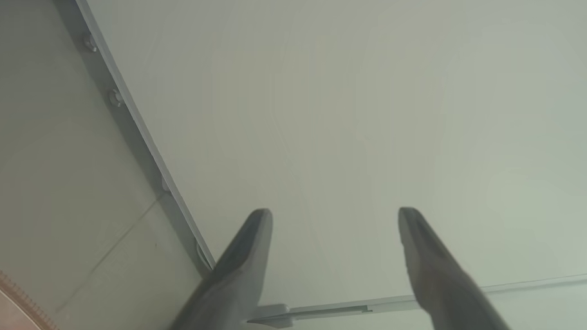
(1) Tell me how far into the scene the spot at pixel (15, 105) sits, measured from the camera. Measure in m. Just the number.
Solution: 0.528
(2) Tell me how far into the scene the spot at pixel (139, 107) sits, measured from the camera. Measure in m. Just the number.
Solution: 0.717
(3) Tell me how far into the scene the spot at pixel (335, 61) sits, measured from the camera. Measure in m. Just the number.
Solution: 0.589
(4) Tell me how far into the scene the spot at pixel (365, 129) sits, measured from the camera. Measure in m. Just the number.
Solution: 0.649
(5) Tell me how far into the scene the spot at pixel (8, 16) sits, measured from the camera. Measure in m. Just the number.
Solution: 0.533
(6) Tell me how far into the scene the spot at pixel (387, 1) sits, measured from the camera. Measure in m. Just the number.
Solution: 0.519
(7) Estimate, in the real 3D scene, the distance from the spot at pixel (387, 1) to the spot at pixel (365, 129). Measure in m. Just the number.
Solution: 0.242
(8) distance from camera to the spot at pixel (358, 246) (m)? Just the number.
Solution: 0.830
